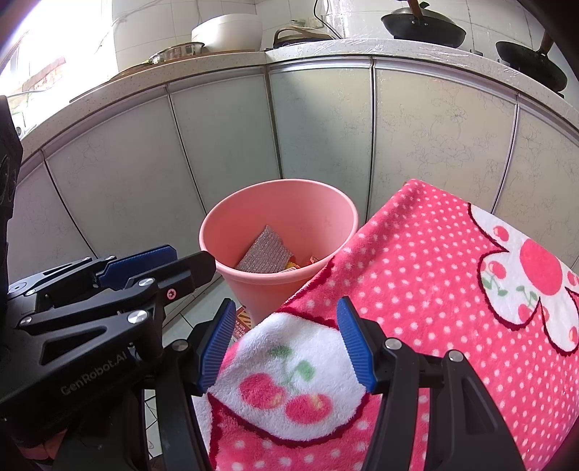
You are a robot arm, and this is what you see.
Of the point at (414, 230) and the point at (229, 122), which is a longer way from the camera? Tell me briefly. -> The point at (229, 122), it's more distant.
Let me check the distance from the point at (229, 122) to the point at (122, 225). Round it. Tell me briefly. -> About 43 centimeters.
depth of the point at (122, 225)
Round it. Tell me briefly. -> Around 45 centimeters.
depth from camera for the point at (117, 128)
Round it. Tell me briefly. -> 35 centimeters, roughly.
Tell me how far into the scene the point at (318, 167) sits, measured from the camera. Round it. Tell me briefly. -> Looks like 73 centimeters.
